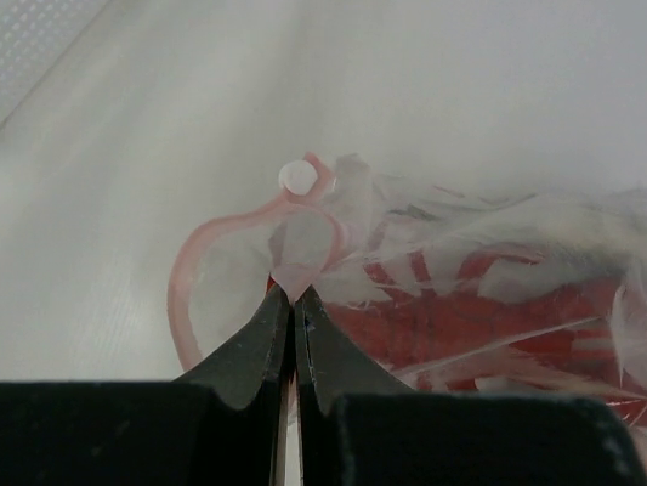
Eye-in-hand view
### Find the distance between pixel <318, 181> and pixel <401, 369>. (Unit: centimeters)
Pixel <401, 369> lies at a distance from pixel <318, 181> of about 16.0 cm.

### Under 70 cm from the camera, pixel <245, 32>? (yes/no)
yes

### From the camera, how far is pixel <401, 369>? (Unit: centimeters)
The range from the camera to pixel <401, 369> is 32.1 cm.

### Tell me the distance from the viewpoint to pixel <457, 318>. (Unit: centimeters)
Pixel <457, 318> is at a depth of 32.9 cm.

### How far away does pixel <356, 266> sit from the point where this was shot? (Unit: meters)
The distance between the lens and pixel <356, 266> is 0.350 m.

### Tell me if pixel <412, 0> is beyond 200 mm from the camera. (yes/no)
yes

